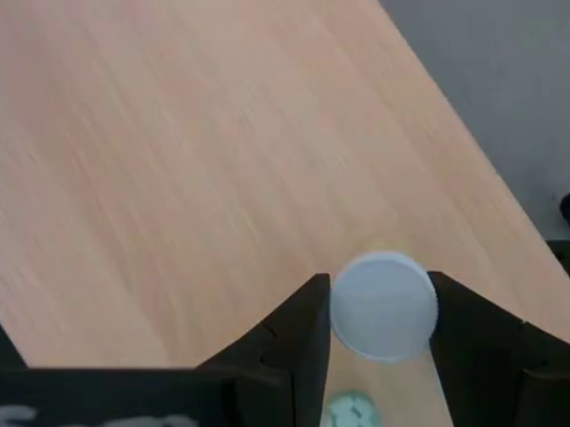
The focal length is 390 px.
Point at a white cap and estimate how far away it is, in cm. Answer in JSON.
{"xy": [382, 291], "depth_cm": 9.2}
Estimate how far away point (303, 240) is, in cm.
15.3
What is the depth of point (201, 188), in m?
0.153
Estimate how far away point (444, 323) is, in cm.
8.8
